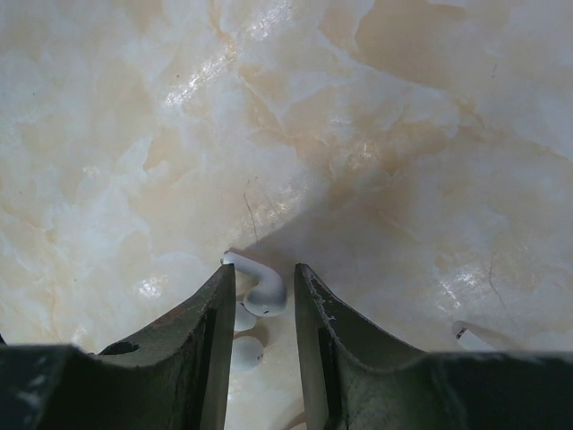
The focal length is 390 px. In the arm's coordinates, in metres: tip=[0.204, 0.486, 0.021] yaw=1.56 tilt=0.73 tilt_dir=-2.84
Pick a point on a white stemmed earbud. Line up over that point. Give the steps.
White stemmed earbud: at (245, 320)
Going straight down, the gripper lands at: (269, 266)
Offset right in the picture ~ -0.009 m
Offset up in the picture ~ -0.022 m
Picture right, in the arm's axes = (cos(yaw), sin(yaw)) = (cos(1.56), sin(1.56)) = (0.011, 1.000)
Picture up, in the arm's axes = (-sin(yaw), cos(yaw)) = (-1.000, 0.011)
Move = offset right * picture right + offset up * picture up = -0.009 * (0.011, 1.000) + (-0.022) * (-1.000, 0.011) = (0.022, -0.009) m
Goal = tip + move = (0.204, 0.486) + (0.022, -0.009) = (0.226, 0.477) m
Distance to move = sqrt(0.022**2 + (-0.009)**2) = 0.024 m
Lined up before moving (within 0.02 m)? 0.024 >= 0.02, so no
